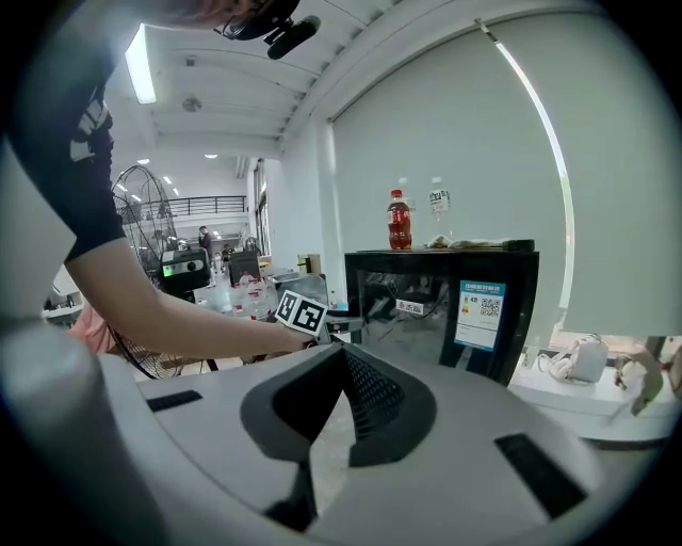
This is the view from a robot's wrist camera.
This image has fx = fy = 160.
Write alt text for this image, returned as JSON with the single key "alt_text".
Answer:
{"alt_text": "Wide-angle gripper view of a person's arm beside a black boxy appliance in a white-walled workspace"}
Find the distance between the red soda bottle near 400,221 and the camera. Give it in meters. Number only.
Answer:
0.40
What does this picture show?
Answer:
A fisheye view from a gripper in a bright indoor workspace shows a person's arm reaching in on the left and a black microwave-like appliance with a bottle on top.
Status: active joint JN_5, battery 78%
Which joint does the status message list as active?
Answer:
JN_5
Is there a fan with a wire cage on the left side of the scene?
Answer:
Yes, there is.
